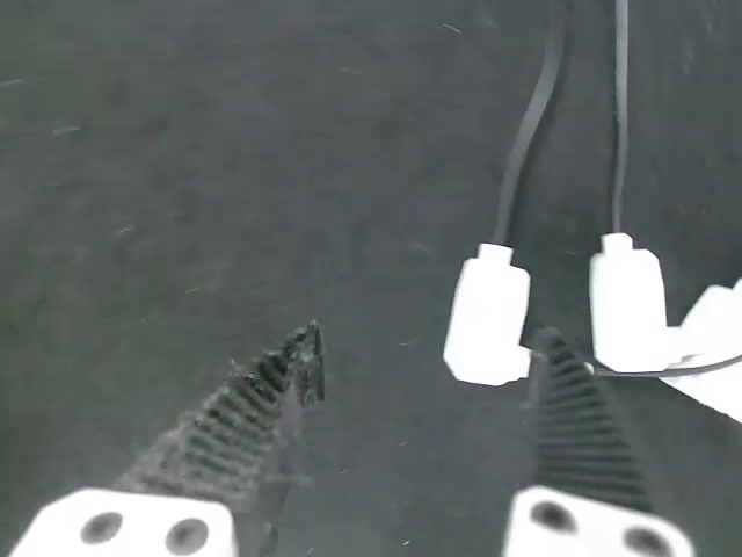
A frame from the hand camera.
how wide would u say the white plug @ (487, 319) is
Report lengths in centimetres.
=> 3.1cm or so.
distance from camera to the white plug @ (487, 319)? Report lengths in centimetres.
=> Its depth is about 21.7cm.
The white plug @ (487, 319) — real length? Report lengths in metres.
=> around 0.060m
